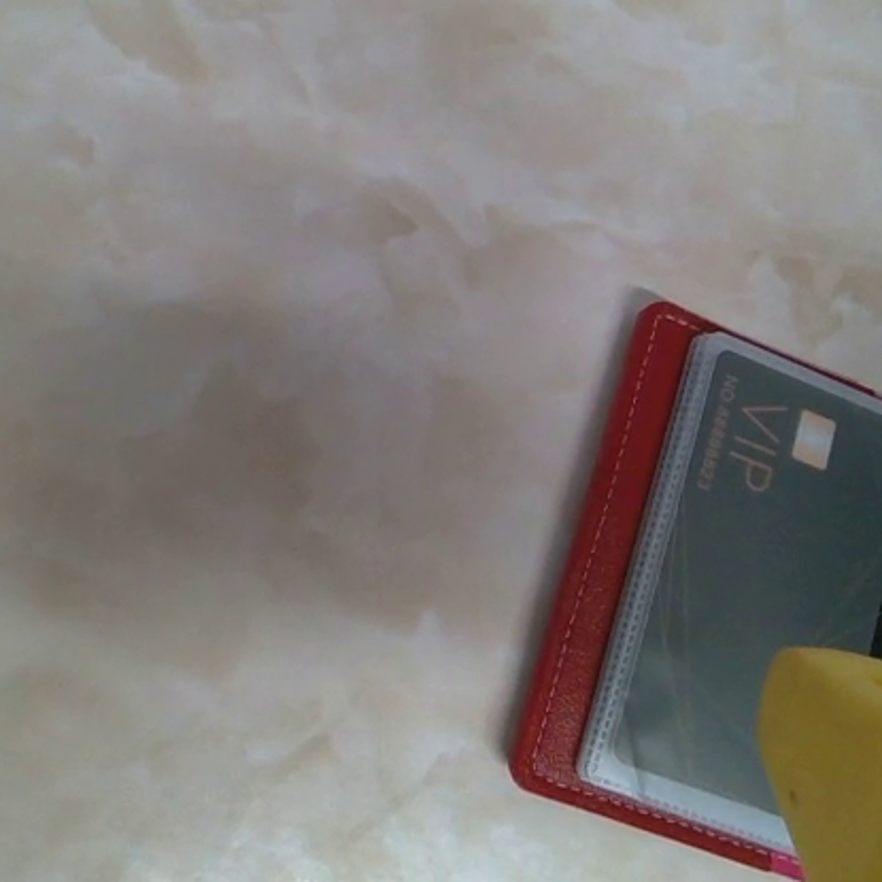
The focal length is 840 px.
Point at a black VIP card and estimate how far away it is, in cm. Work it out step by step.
Position in the image: (804, 472)
Edge pixels: (724, 796), (814, 374)
Size in pixels = sqrt((814 - 724)**2 + (796 - 374)**2) = 431 px
True size ~ 8.8 cm
Distance from the camera = focal length * true size / size in pixels = 840 * 8.8 / 431 = 17.2 cm
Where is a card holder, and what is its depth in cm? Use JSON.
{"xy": [642, 700], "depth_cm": 16.1}
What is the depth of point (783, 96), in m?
0.199
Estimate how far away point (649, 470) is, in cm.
17.1
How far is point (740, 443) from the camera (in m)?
0.172
